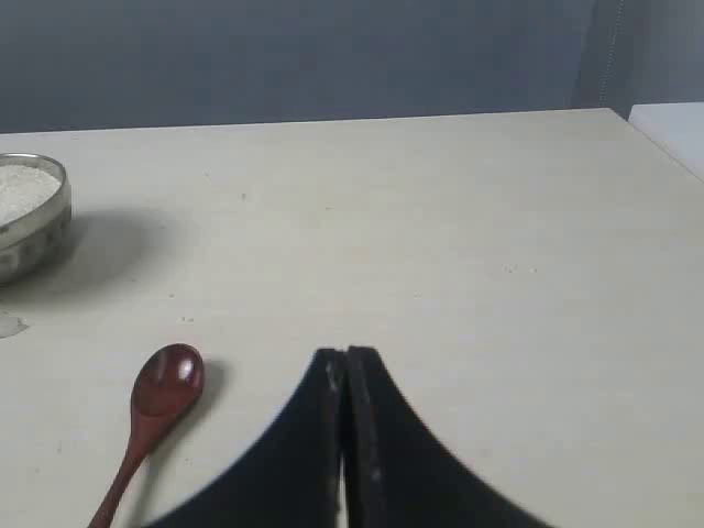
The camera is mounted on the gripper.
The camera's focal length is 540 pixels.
What is the remaining forward travel for the fingers to reach the spoon, in inches? Return JSON.
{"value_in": 6.6}
sideways move needed to align with the spoon, in inches? Return JSON. Count left as positive.
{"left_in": 4.0}
